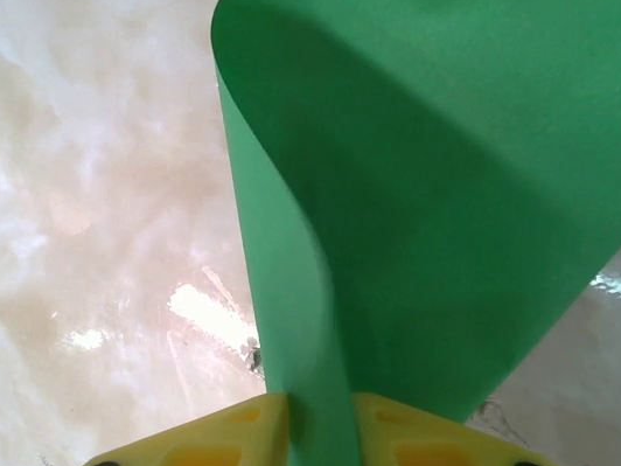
please estimate depth for the green paper sheet located at 468,166
(Unit: centimeters) Leave out the unit. 8.8
What depth does the camera see the marbled worktop located at 61,189 at? (Unit: centimeters) Leave out the unit. 12.9
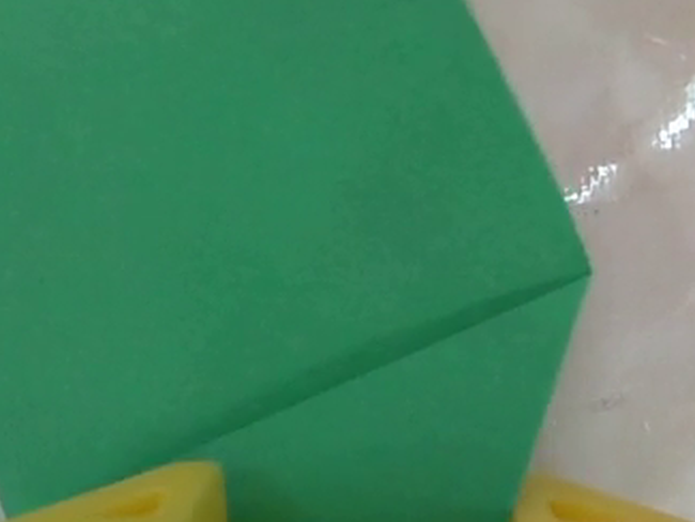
please estimate depth for the point at 634,319
(Unit: centimeters) Leave out the unit. 11.8
What depth does the camera see the point at 163,480 at? (Unit: centimeters) Leave out the unit. 8.7
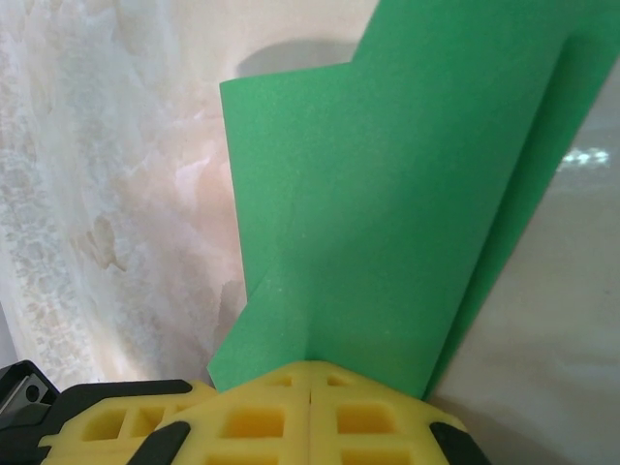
please estimate depth for the paper located at 387,194
(Unit: centimeters) Leave out the unit. 6.8
What depth does the camera see the point at 540,420 at? (Unit: centimeters) Leave out the unit. 6.3
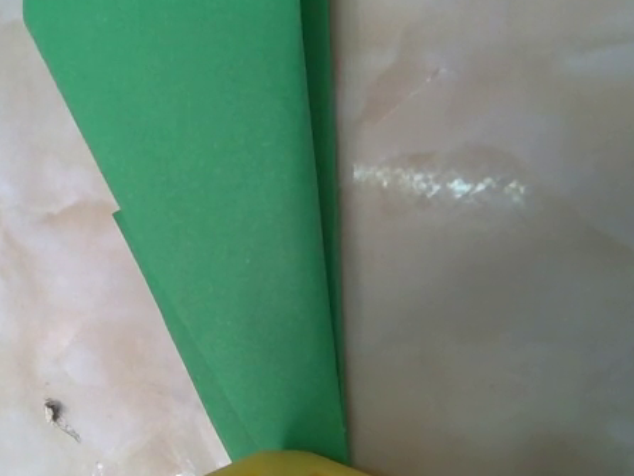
please estimate depth for the paper plane located at 228,178
(Unit: centimeters) Leave out the unit. 8.7
What depth does the camera see the point at 74,20 at? (Unit: centimeters) Leave out the unit. 9.8
